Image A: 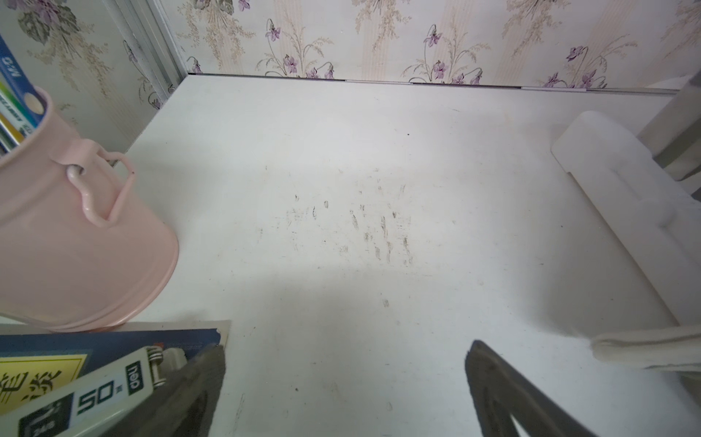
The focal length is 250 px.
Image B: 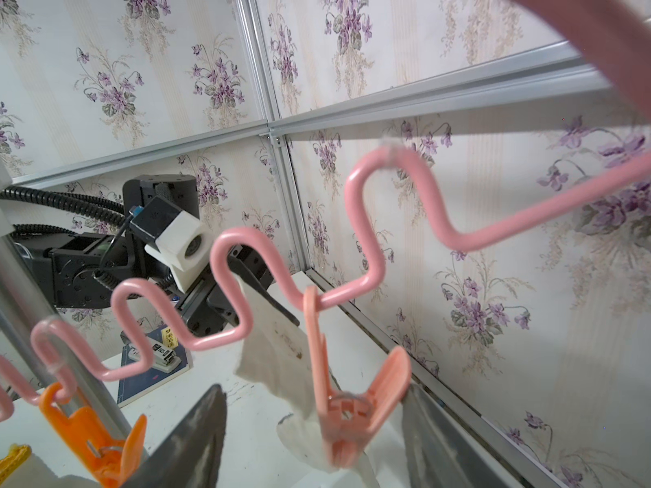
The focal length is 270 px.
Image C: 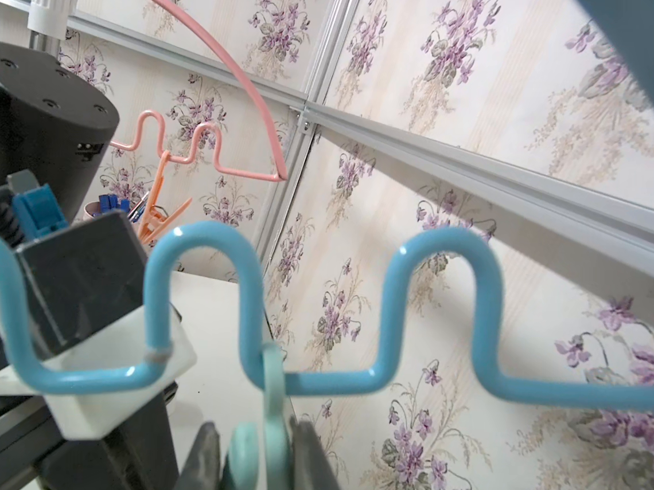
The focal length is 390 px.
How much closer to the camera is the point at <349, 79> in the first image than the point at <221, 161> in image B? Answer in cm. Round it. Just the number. 29
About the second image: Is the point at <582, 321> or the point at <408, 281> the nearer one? point at <582, 321>
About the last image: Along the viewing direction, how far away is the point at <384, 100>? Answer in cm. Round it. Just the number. 59
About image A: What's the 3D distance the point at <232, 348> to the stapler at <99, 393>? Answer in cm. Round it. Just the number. 6
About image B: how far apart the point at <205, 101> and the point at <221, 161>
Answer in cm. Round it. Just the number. 13
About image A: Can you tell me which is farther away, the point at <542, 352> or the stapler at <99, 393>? point at <542, 352>
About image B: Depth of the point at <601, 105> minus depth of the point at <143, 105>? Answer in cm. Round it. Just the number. -36
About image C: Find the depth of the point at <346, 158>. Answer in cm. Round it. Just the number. 66
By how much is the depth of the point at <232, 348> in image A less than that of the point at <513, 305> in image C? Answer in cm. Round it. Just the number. 20
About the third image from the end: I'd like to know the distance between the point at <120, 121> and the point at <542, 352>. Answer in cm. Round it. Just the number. 51
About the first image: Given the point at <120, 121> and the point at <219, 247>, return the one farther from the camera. point at <120, 121>
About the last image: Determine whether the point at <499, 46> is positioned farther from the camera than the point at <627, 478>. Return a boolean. True
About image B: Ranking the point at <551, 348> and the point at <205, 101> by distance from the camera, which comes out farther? point at <205, 101>
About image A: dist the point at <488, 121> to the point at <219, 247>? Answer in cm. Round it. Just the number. 34
